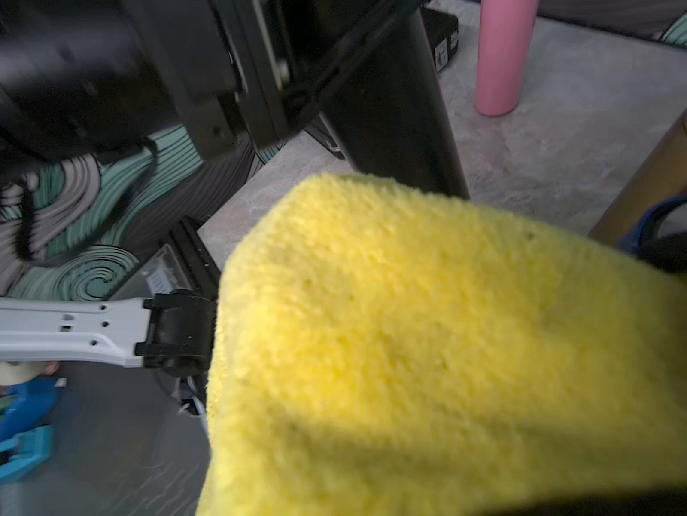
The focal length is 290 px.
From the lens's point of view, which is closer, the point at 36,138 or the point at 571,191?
the point at 36,138

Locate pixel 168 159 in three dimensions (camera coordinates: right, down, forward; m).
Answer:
(-0.334, -0.175, 0.546)

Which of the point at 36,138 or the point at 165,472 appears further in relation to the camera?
the point at 165,472

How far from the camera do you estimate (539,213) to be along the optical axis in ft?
1.280

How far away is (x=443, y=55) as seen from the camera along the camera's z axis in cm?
52.1

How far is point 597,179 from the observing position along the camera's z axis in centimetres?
38.3

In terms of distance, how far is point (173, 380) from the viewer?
1.564ft

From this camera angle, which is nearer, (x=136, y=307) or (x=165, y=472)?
(x=136, y=307)

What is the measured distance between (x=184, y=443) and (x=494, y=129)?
0.653 meters

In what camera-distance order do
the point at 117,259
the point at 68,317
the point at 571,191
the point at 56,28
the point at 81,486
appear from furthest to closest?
the point at 117,259 > the point at 81,486 > the point at 571,191 > the point at 68,317 > the point at 56,28

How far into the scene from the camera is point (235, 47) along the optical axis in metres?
0.080

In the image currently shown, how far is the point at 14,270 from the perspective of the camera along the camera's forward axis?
0.495m

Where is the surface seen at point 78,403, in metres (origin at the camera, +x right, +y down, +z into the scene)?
(-0.483, 0.246, 0.524)

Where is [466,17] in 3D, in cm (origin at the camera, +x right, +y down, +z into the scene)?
(24.7, -45.0, 57.9)

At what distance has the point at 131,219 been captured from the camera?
22.25 inches

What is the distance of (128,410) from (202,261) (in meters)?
0.258

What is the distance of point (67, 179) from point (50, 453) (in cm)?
43.8

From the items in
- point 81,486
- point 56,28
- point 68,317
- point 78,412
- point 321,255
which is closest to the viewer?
point 321,255

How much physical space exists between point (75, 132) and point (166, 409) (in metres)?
0.486

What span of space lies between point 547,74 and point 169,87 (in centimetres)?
58.8

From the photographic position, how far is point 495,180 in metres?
0.428

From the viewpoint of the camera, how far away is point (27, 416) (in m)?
0.510

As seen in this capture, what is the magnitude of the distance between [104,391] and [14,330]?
0.324 m
